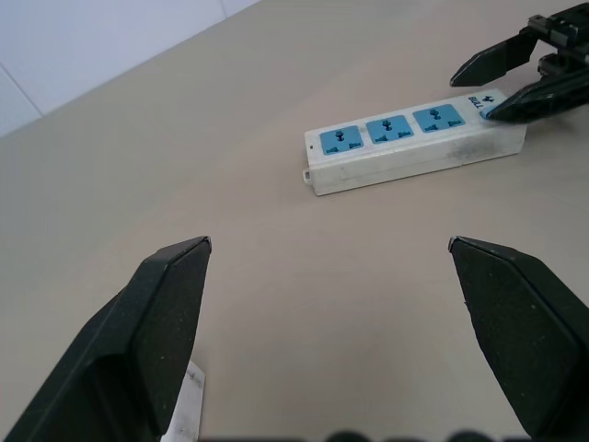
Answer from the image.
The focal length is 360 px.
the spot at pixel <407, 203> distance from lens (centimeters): 28.3
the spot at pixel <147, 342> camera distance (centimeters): 6.2
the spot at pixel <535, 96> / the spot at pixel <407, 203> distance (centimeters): 11.4
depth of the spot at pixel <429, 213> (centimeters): 27.2
